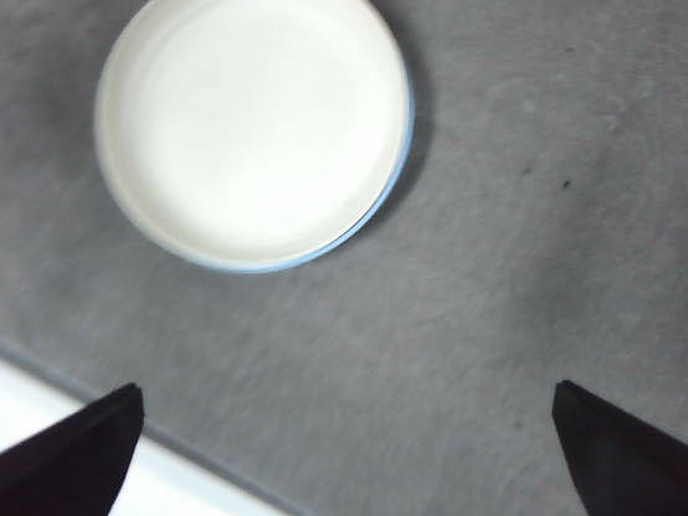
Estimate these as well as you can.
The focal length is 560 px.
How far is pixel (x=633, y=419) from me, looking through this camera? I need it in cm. 10 cm
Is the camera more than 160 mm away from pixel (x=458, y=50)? Yes
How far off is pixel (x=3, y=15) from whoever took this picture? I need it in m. 0.45 m
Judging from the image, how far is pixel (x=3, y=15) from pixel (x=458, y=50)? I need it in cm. 36 cm
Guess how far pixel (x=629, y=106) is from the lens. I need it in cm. 34 cm
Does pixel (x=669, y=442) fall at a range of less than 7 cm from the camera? No
